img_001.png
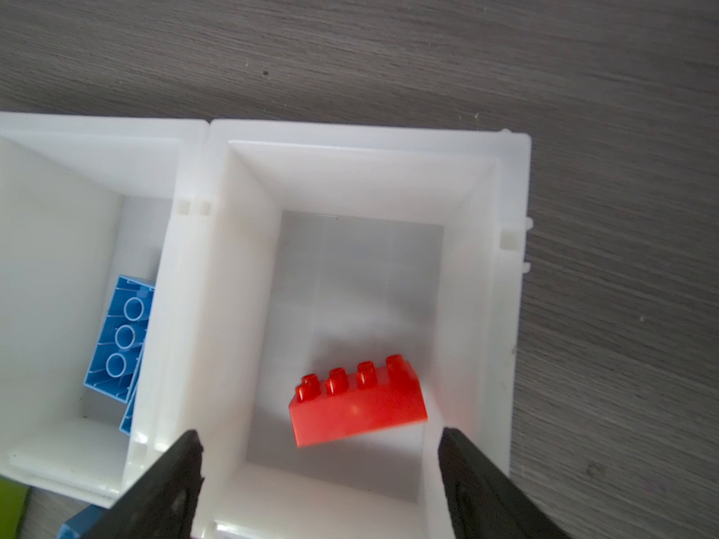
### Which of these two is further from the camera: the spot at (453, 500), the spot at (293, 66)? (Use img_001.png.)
spot at (293, 66)

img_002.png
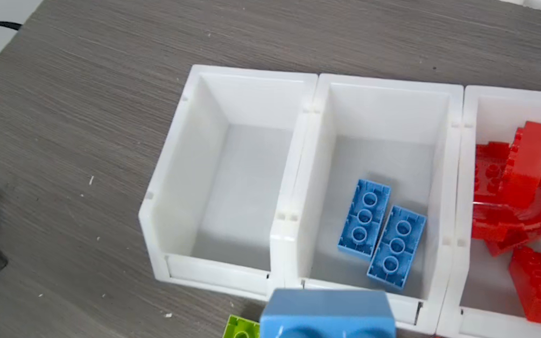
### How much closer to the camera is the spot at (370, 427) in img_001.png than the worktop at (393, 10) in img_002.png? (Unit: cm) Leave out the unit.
30.2

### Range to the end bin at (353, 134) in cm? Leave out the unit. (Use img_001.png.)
11.3

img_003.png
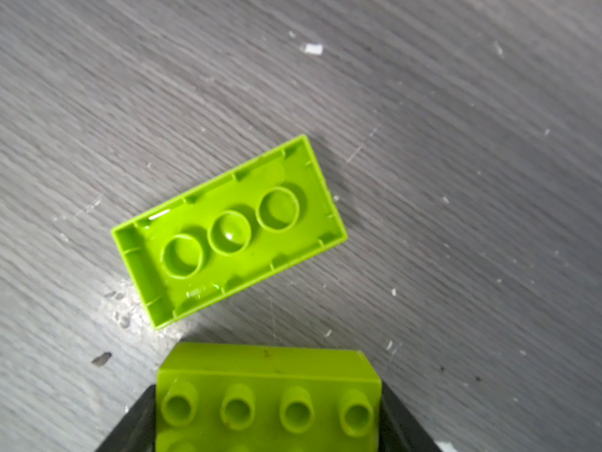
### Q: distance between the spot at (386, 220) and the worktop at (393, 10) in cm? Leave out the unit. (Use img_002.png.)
25.9

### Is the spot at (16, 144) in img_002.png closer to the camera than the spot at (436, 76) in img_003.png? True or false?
False

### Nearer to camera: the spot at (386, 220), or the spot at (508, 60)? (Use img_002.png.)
spot at (386, 220)

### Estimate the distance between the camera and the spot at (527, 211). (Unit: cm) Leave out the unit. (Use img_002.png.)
25.1

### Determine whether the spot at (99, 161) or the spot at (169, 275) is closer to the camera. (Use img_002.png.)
spot at (169, 275)

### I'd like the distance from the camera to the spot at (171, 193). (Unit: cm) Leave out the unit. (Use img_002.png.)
32.9

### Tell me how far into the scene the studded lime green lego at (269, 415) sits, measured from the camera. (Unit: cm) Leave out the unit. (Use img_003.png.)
8.0

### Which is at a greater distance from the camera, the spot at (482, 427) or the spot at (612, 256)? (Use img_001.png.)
spot at (612, 256)

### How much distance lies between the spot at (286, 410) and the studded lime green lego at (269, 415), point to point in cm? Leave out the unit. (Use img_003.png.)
0.5

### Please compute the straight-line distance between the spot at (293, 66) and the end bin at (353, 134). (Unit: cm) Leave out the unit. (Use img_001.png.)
13.7

